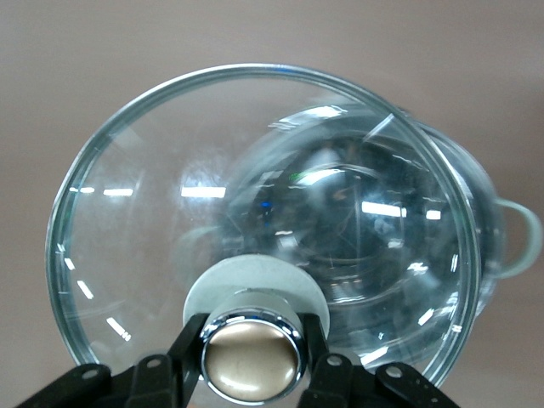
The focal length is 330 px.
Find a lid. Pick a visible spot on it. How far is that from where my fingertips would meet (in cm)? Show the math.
Where the fingertips would meet: pixel (253, 332), depth ≈ 16.4 cm
Lid: pixel (282, 161), depth ≈ 18.0 cm
Forward = object depth − fingertip depth = 18.0 − 16.4 = 1.6 cm
Right of the fingertips ≈ 1.5 cm
Down from the fingertips ≈ -8.7 cm
Distance = √(forward² + right² + down²) = √(1.6² + 1.5² + (-8.7)²) = 9.0 cm
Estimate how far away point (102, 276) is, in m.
0.20
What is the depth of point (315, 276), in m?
0.20
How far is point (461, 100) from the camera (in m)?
0.35
